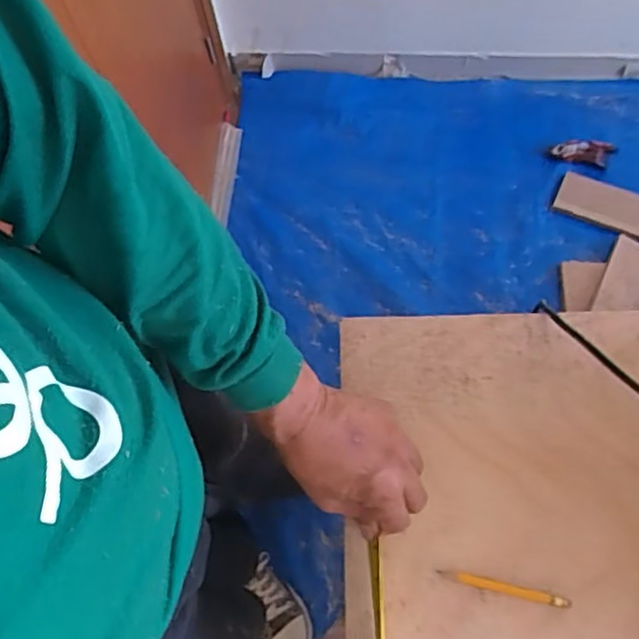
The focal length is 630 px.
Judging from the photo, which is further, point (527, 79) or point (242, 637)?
point (527, 79)

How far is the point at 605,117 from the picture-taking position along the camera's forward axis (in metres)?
1.440

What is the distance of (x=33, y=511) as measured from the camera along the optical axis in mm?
216

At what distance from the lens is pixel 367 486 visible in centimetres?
47.0

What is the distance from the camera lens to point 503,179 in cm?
142.4

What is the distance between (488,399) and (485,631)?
0.193 metres

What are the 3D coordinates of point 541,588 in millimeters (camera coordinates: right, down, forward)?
(182, 220, 517)

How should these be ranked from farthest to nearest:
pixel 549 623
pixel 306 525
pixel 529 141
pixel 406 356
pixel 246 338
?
pixel 529 141, pixel 306 525, pixel 406 356, pixel 549 623, pixel 246 338

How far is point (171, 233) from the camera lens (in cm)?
36.5

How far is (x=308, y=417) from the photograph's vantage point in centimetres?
46.6

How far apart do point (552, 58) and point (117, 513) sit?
1458 mm

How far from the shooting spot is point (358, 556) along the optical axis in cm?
54.1

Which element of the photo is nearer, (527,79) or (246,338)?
(246,338)

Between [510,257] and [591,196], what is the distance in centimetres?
22.3

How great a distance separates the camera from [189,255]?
37.0 cm

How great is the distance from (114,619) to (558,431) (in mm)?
429

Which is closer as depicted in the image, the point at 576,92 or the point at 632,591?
the point at 632,591

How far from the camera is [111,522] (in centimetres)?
25.2

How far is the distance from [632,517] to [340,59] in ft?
4.079

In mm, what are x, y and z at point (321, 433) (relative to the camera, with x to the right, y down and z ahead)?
(2, 85, 469)

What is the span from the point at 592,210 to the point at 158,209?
4.002ft

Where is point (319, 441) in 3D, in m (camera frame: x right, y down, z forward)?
(0.000, 0.091, 0.468)

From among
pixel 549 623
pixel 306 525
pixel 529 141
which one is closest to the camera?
pixel 549 623
